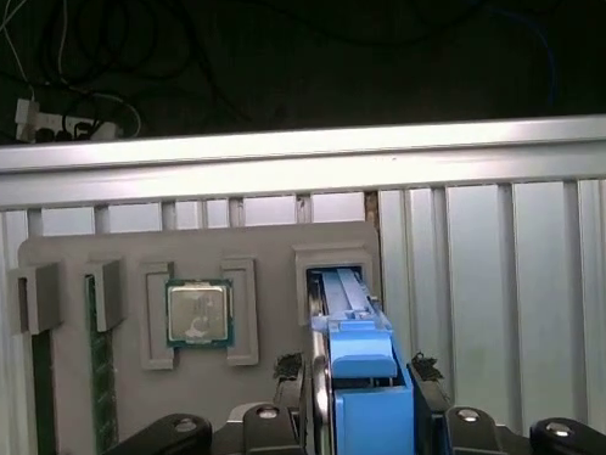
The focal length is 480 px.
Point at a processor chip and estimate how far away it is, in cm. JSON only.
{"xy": [198, 313], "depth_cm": 25.8}
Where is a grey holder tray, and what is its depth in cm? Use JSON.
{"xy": [271, 245], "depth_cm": 27.2}
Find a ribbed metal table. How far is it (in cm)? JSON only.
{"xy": [533, 295], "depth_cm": 28.1}
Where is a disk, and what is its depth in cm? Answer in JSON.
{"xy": [353, 348], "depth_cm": 12.9}
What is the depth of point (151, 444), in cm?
9.3
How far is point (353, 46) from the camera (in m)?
1.08
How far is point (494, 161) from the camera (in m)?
0.28
